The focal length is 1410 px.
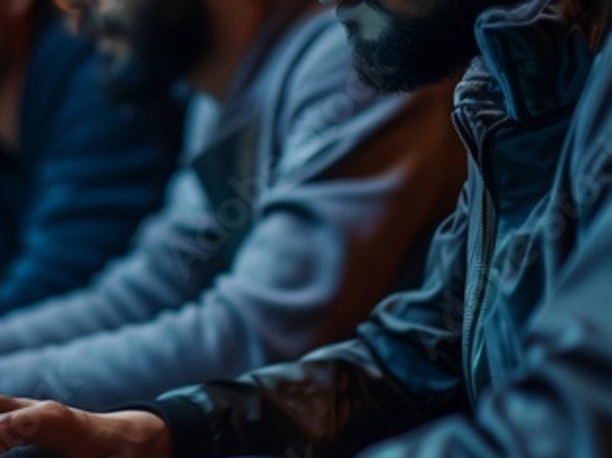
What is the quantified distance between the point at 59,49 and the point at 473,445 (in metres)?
1.96

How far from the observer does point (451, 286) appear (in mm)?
1233

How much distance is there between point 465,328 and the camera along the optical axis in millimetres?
1160

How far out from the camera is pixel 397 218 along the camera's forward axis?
1500 millimetres

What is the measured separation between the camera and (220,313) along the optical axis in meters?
1.53

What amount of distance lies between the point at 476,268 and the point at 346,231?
1.17ft

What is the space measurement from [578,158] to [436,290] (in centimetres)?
36

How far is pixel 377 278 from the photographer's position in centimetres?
149

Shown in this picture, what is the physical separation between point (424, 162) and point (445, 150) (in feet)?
0.09

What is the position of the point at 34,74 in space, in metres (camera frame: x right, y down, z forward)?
(-0.50, -0.29, 2.58)

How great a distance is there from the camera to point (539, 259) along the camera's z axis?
999mm

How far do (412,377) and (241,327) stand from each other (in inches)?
13.3

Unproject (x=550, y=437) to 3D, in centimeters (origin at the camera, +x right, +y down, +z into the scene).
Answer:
(12, 10, 72)

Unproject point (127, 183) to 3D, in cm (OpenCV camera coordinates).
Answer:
(-29, -7, 233)

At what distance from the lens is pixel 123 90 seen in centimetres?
213

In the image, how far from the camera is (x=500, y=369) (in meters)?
1.06

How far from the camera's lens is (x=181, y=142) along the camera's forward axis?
2400 mm

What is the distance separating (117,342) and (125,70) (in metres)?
0.66
